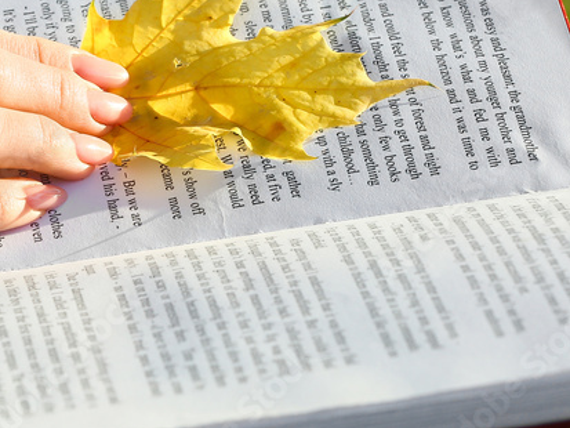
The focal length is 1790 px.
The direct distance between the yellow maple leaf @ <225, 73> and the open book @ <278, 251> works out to 5.9 centimetres.
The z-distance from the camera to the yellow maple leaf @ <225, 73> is 49.5 centimetres.
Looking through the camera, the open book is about 46.3 centimetres away.
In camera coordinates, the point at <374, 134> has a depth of 48.8 centimetres.
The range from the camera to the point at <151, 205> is 47.7 centimetres.
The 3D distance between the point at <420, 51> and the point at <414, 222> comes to 5.6 centimetres.
